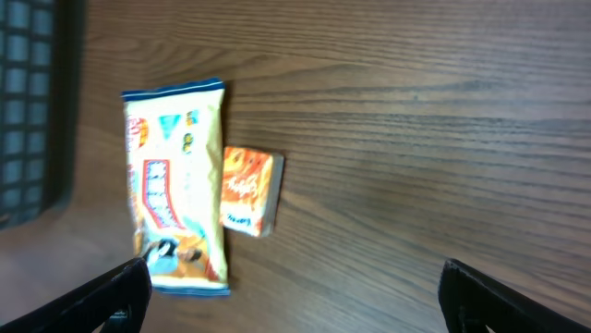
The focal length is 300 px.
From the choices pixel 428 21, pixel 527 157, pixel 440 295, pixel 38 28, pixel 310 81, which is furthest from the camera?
pixel 38 28

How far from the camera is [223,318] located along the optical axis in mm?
322

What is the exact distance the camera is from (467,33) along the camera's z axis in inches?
8.24

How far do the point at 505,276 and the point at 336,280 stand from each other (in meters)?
0.125

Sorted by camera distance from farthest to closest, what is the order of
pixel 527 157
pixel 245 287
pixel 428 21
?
pixel 245 287
pixel 428 21
pixel 527 157

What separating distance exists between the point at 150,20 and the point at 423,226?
0.363 m

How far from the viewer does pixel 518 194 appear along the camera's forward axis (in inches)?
7.91

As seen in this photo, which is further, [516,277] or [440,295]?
[516,277]

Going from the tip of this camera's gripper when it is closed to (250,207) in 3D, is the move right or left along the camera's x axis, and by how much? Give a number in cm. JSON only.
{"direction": "left", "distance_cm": 3.7}

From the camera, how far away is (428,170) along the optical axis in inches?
8.85

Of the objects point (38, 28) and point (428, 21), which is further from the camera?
point (38, 28)

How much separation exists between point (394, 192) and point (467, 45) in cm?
11.7

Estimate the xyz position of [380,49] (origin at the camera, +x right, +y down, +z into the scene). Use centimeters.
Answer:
(7.0, -9.1, 23.6)

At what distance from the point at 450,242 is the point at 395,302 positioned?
0.217 feet

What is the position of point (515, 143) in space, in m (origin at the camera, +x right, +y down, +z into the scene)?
(0.150, -0.014, 0.200)

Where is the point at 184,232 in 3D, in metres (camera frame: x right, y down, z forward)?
(-0.113, 0.070, 0.311)

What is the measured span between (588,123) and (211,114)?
0.921 ft

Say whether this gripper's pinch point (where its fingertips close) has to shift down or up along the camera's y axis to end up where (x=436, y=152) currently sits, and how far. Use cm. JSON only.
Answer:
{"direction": "up", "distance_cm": 4.5}

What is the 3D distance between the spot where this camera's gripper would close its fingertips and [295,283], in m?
0.200

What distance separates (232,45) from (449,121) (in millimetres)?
211

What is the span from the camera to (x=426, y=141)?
0.738ft

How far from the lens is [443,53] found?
217 mm

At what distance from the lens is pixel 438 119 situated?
220mm

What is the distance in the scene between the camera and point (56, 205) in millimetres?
460

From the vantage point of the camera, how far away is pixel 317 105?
0.860ft

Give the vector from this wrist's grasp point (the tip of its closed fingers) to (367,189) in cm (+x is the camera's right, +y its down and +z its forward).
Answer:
(6.2, -1.5, 15.1)

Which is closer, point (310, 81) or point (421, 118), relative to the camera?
point (421, 118)
